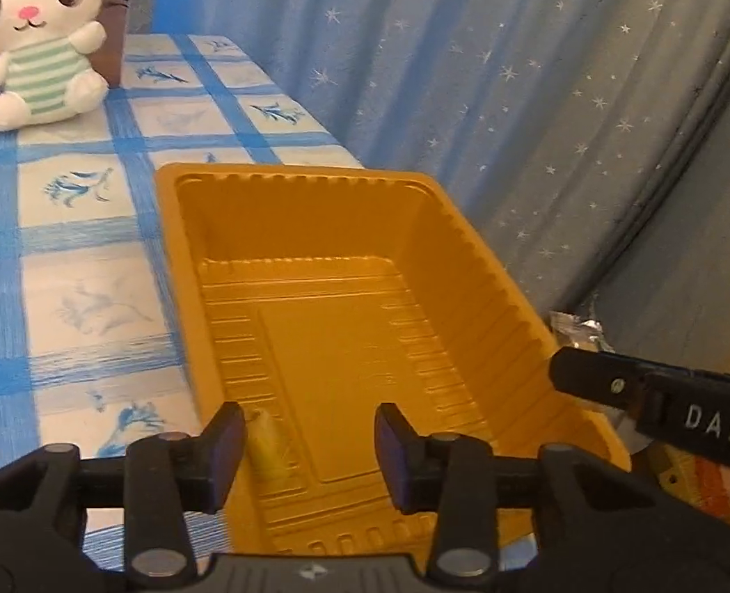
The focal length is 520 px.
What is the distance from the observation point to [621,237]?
1.170 meters

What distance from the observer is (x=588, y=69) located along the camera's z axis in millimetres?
946

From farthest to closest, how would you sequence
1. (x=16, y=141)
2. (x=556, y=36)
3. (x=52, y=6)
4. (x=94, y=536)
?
(x=556, y=36), (x=16, y=141), (x=52, y=6), (x=94, y=536)

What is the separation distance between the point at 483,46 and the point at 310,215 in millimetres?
658

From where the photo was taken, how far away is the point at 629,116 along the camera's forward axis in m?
1.000

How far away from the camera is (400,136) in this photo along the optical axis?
2.990 ft

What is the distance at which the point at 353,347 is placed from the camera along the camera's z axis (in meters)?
0.347

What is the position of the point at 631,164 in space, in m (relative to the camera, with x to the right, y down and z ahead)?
(0.618, -0.296, 1.061)

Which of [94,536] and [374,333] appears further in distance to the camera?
[374,333]

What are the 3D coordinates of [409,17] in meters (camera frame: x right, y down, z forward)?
(0.076, -0.422, 0.710)

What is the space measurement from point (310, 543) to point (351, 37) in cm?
72.4

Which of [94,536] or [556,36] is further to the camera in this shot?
[556,36]

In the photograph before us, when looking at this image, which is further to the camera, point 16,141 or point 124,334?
point 16,141

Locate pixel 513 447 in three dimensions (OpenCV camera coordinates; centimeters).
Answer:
(9.6, 9.6, 31.6)

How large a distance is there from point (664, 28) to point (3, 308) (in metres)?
1.195

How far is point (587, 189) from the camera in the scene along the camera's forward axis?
1.117 meters

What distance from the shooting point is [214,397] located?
0.687 ft

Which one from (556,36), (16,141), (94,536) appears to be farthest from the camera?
(556,36)

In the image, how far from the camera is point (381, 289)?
0.397m

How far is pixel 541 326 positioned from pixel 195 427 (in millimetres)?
216

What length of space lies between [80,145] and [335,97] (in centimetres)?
49.7

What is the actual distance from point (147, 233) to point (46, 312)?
0.331ft

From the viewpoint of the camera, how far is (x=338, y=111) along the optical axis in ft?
2.709
